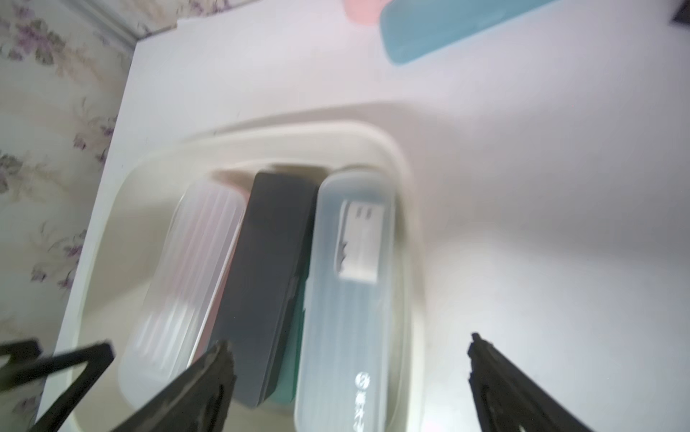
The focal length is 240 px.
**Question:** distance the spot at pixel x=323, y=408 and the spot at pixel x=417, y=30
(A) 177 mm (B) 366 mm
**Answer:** B

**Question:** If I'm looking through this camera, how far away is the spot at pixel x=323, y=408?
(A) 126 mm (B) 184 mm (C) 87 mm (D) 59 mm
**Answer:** B

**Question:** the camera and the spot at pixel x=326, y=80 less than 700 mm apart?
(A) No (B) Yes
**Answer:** B

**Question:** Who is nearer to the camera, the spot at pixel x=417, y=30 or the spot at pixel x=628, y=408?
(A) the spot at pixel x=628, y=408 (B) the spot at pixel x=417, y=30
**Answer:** A

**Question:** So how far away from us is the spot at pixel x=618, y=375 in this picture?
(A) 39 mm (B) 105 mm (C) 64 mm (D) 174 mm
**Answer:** D

